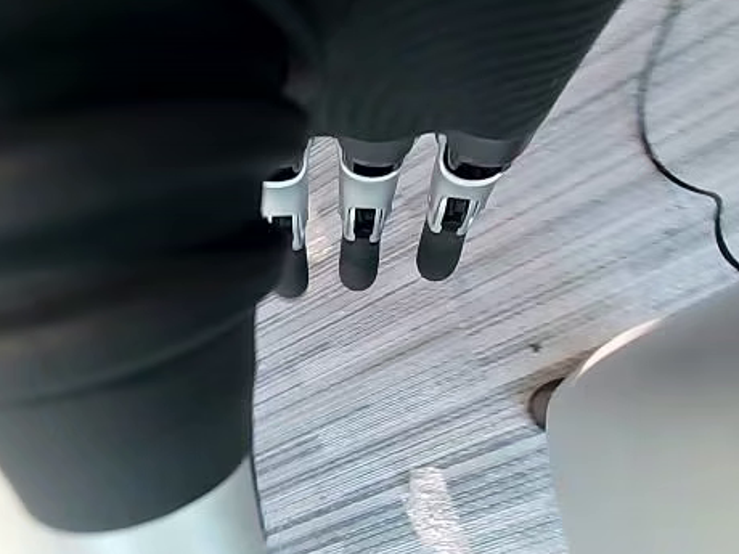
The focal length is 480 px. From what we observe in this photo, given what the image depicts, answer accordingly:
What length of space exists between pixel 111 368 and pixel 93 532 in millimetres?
27

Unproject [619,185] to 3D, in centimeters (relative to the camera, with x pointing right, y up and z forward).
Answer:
(27.8, 10.0, 58.3)

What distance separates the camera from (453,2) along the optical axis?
66 mm

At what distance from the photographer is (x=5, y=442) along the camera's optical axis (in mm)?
57

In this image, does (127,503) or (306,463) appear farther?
(306,463)

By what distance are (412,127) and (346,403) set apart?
57.3cm

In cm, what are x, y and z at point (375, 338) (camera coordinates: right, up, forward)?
(0.7, -8.1, 63.7)

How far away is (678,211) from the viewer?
1.824 feet

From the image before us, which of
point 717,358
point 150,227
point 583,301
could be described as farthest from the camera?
point 583,301

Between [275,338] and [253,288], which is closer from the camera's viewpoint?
[253,288]

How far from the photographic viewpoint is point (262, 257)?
65 millimetres

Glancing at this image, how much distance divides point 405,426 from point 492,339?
0.15 metres

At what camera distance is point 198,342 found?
0.199 feet

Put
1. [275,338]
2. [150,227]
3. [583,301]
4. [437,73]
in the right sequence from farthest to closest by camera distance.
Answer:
[275,338]
[583,301]
[437,73]
[150,227]

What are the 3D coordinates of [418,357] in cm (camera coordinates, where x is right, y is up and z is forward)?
(6.2, -10.2, 61.2)

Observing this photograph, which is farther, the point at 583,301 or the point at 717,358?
the point at 583,301

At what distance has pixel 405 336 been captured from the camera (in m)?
0.62

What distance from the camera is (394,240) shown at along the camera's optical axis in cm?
66.0

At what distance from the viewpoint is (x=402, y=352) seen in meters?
0.62

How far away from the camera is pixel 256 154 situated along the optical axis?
5.9 cm

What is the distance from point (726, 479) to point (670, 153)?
0.52 m

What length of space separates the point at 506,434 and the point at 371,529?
20.3cm

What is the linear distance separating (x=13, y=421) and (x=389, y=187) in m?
0.12
